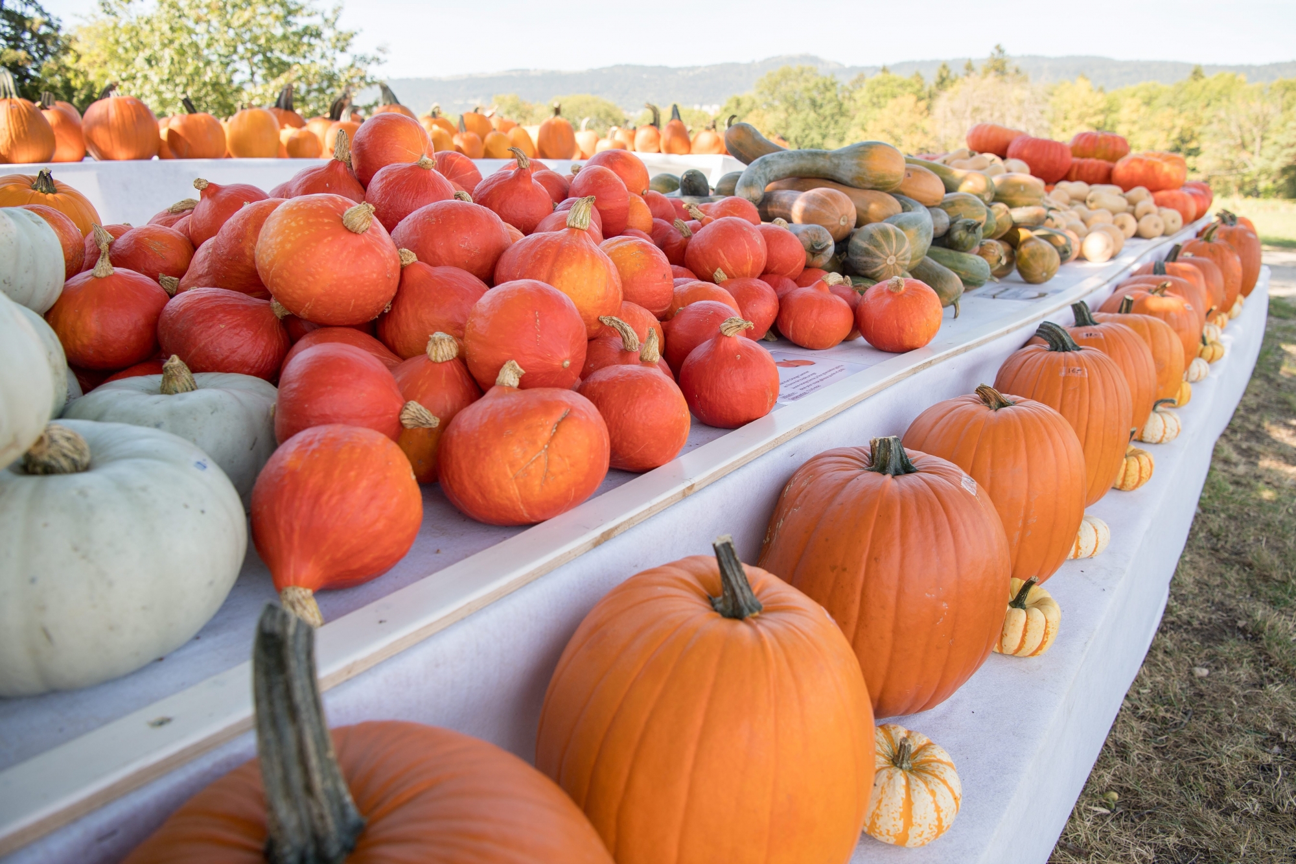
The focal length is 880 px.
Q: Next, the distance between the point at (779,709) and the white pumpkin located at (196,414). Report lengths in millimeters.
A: Approximately 570 millimeters.
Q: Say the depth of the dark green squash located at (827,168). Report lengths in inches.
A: About 84.9 inches from the camera.
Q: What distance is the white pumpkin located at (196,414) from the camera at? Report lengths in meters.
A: I'd say 0.794 meters.
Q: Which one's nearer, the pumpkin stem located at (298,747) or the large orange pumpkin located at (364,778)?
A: It's the pumpkin stem.
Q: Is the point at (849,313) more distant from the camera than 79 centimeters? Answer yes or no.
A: Yes.
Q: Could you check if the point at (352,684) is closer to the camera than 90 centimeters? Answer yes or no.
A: Yes.
